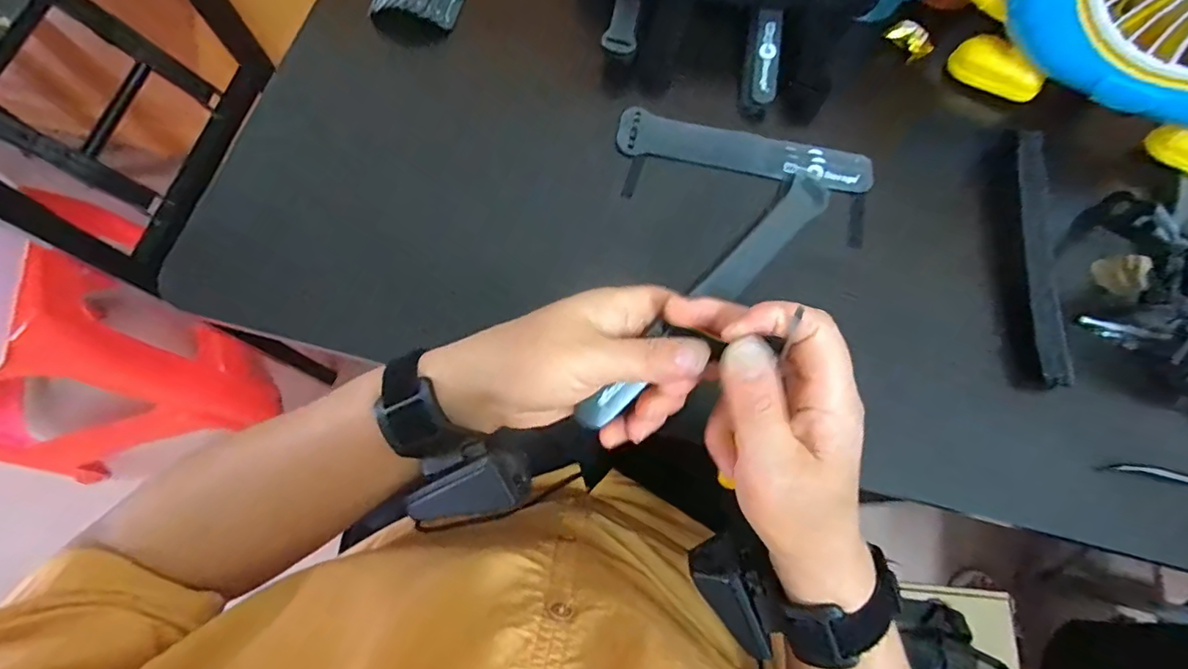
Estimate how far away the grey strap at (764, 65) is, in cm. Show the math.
Endpoints: (769, 9), (754, 120)
Physical span: about 9.4 cm
Span in pixels = sqrt((769 - 754)^2 + (120 - 9)^2) = 112 px
Focal length: about 520 px
Depth = focal length * physical span / span in pixels = 520 * 9.4 / 112 = 43.6 cm
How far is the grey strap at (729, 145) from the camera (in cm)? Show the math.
Endpoints: (616, 130), (874, 174)
Physical span: about 21.1 cm
Span in pixels = sqrt((874 - 616)^2 + (174 - 130)^2) = 262 px
Depth = focal length * physical span / span in pixels = 520 * 21.1 / 262 = 41.9 cm
